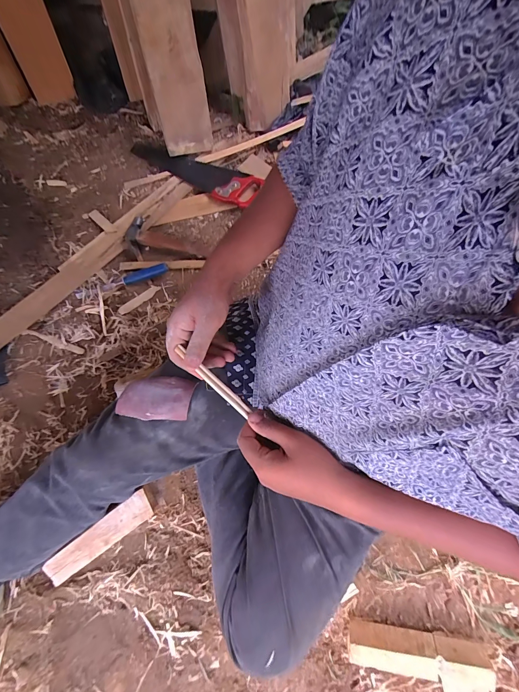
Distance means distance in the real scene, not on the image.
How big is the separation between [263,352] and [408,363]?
210 millimetres

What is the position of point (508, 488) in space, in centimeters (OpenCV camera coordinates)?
(16.4, 9.4, 20.1)

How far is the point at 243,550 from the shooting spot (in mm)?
486

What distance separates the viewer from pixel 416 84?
0.172m

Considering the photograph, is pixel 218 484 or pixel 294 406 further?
pixel 218 484

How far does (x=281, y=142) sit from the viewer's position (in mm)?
859

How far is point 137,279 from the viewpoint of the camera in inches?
28.83

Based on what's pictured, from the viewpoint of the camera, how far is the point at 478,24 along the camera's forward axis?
0.154 meters

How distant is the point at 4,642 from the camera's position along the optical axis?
1.950 feet

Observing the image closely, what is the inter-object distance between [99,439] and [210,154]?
79.1 cm

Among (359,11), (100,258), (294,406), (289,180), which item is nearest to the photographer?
(359,11)

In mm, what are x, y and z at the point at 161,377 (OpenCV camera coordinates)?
(-148, 48, 462)

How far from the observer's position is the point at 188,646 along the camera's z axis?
2.042 ft

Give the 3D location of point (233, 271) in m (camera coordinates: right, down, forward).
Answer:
(-0.032, -0.093, 0.385)

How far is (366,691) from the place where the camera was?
0.580 meters

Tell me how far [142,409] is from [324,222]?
345 millimetres

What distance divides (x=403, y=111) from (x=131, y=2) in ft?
2.508

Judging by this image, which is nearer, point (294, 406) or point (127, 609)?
point (294, 406)

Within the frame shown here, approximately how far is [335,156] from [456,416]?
0.680 ft

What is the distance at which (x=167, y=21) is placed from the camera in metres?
0.688

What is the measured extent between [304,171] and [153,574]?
76.7cm

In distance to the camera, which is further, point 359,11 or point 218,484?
point 218,484

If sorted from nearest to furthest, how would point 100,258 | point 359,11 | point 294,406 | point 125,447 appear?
point 359,11 < point 294,406 < point 125,447 < point 100,258
